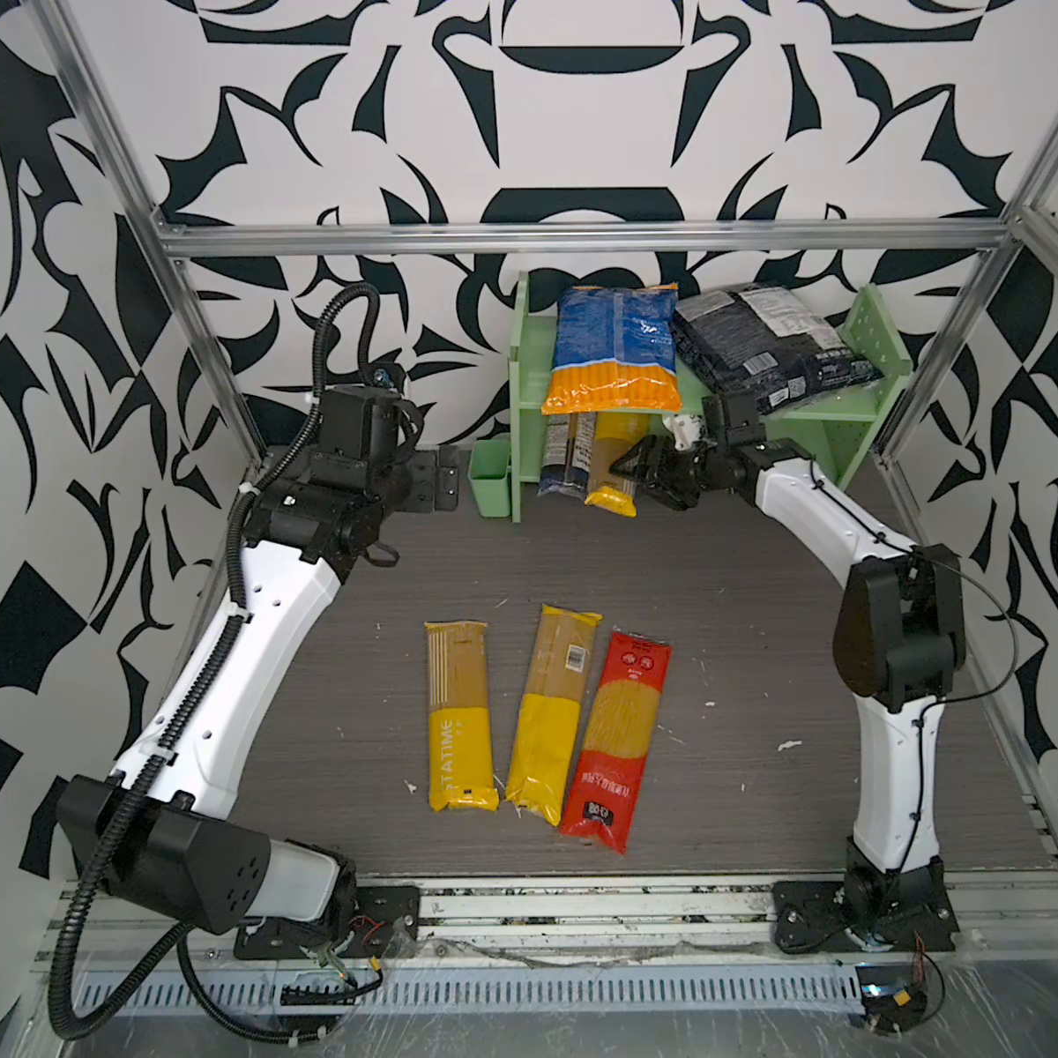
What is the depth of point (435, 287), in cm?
103.1
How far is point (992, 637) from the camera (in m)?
1.024
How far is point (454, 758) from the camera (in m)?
0.846
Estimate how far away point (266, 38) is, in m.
0.766
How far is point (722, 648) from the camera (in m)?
0.972
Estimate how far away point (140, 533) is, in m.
0.934
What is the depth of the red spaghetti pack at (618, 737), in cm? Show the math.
Opposite edges: (593, 840), (644, 634)
Real size ~ 28.1 cm
Size in the image = sqrt((644 - 593)**2 + (840 - 634)**2) = 212 px
Focal length ~ 670 px
Depth = focal length * real size / size in the image = 670 * 28.1 / 212 = 88.8 cm
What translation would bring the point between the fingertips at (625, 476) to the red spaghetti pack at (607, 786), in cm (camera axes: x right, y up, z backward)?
-4.1, -39.0, 15.3
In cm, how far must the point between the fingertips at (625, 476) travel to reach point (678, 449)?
10.3
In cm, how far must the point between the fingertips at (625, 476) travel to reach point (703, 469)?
14.5
